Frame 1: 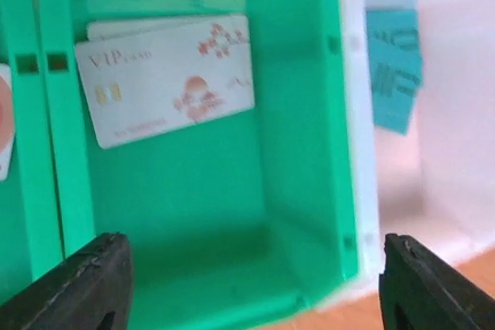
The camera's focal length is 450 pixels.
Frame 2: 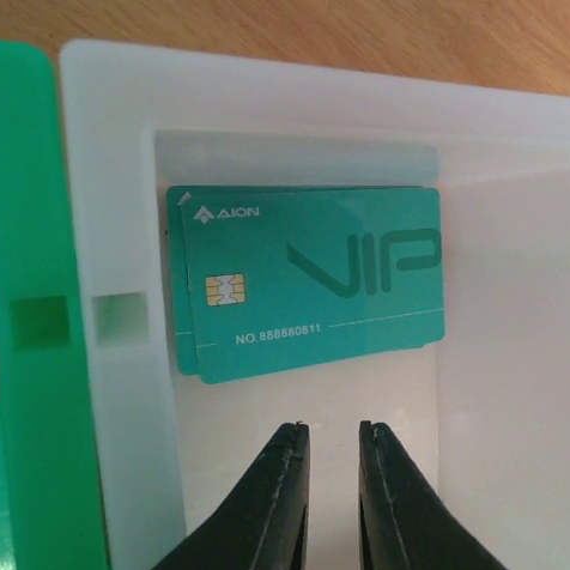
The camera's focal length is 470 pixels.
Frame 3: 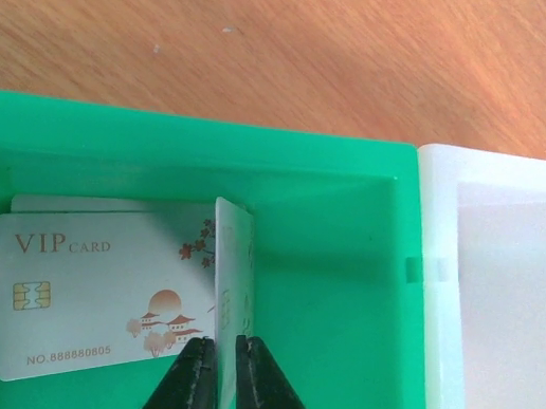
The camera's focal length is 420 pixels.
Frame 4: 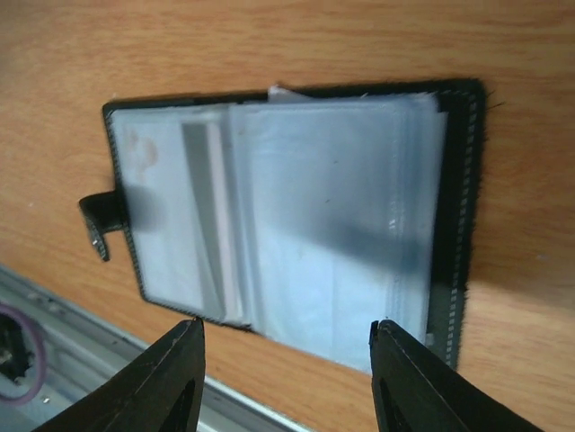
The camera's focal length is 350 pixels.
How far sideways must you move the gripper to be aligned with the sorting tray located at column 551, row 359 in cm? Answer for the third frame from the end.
Right 6.0cm.
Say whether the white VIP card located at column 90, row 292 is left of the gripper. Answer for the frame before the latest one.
Yep.
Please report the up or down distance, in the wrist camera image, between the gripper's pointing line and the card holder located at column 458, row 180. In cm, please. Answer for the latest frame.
Up 3.6cm.
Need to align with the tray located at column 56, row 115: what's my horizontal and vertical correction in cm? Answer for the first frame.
Left 6.8cm, up 0.1cm.
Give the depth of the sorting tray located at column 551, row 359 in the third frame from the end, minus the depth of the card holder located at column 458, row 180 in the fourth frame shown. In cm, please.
2.9cm.
